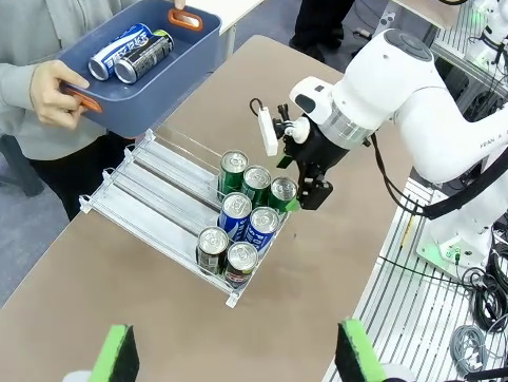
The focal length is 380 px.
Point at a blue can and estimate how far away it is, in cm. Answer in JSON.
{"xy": [265, 221], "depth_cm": 64.3}
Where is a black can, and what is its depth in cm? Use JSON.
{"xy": [141, 59], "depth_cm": 61.0}
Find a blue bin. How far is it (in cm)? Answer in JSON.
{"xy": [127, 110], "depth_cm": 53.9}
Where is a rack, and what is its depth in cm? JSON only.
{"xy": [162, 196], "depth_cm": 79.5}
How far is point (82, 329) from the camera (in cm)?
64.8
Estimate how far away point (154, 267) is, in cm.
72.5
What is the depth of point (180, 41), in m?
0.704
